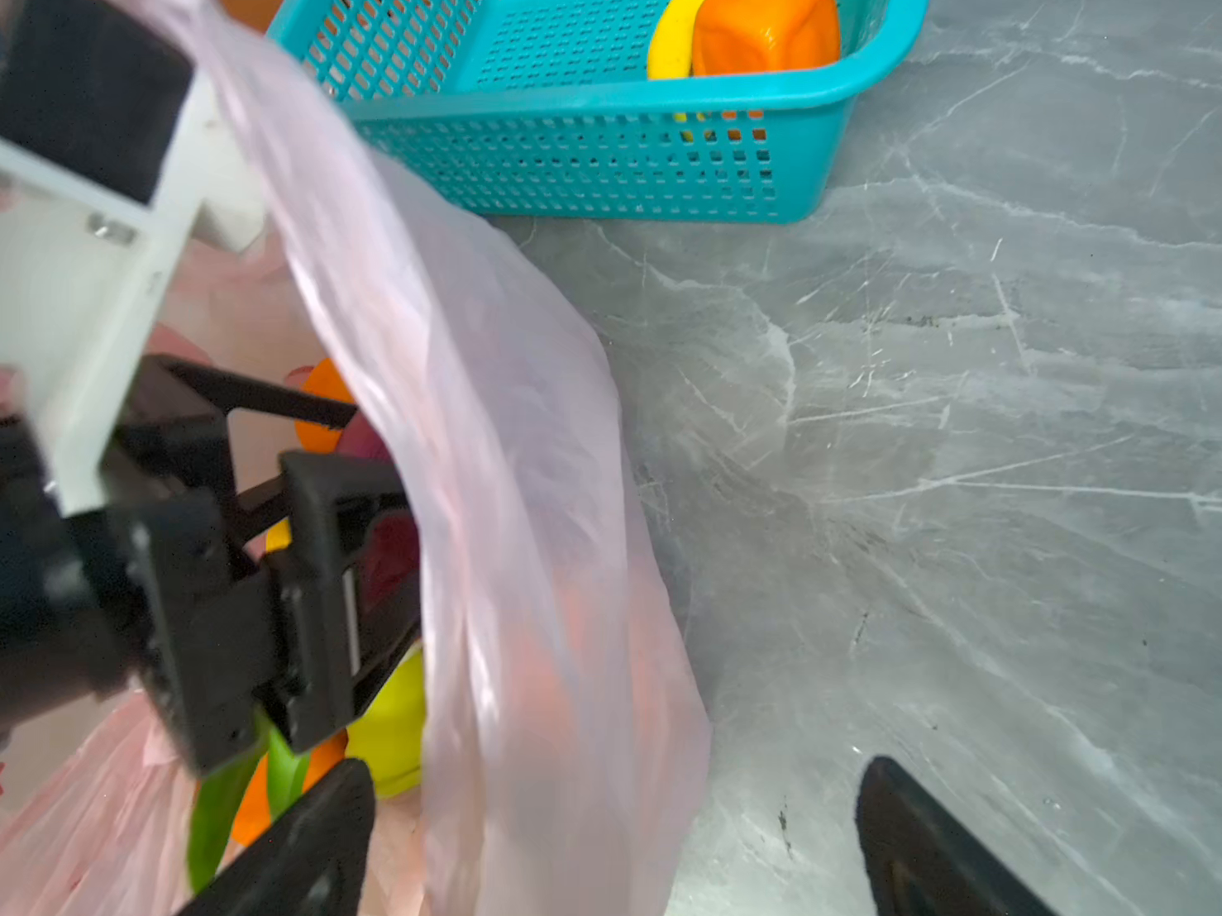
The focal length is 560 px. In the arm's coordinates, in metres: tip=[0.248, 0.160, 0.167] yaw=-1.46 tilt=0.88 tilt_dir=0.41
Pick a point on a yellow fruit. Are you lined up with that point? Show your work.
Yellow fruit: at (672, 34)
Spot straight below the gripper: (732, 729)
Gap right in the image ≈ -0.002 m
Gap up in the image ≈ 0.347 m
Image right, in the arm's axes = (cos(yaw), sin(yaw)) = (cos(-1.46), sin(-1.46)) = (0.111, -0.994)
Image up, in the arm's axes = (-sin(yaw), cos(yaw)) = (0.994, 0.111)
Move = gap right * image right + gap up * image up = -0.002 * (0.111, -0.994) + 0.347 * (0.994, 0.111) = (0.345, 0.041) m
Goal = tip + move = (0.248, 0.160) + (0.345, 0.041) = (0.593, 0.201) m
Length of the move = sqrt(0.345^2 + 0.041^2) = 0.347 m
Lined up (within 0.02 m)? 0.347 >= 0.02, so no
